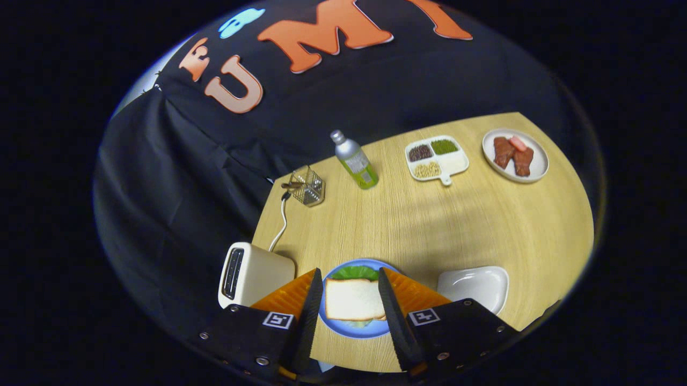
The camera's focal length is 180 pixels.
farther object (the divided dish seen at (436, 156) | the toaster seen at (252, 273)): divided dish
